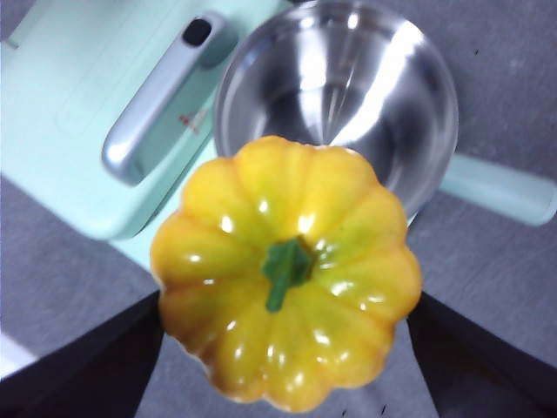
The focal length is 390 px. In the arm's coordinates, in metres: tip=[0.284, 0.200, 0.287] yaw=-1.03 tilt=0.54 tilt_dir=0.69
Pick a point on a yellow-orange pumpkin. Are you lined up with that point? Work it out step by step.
Yellow-orange pumpkin: at (287, 269)
Spot straight below the gripper: (288, 302)
Error right in the image ≈ 0.003 m
Error up in the image ≈ 0.010 m
Image right, in the arm's axes = (cos(yaw), sin(yaw)) = (cos(-1.03), sin(-1.03)) = (0.515, -0.857)
Image up, in the arm's axes = (-sin(yaw), cos(yaw)) = (0.857, 0.515)
Move = error right × image right + error up × image up = 0.003 × (0.515, -0.857) + 0.010 × (0.857, 0.515) = (0.010, 0.003) m
New position = tip + move = (0.284, 0.200) + (0.010, 0.003) = (0.294, 0.203) m
Length of the move = √(0.010² + 0.003²) = 0.010 m
Lined up (within 0.02 m)? 0.010 < 0.02, so yes
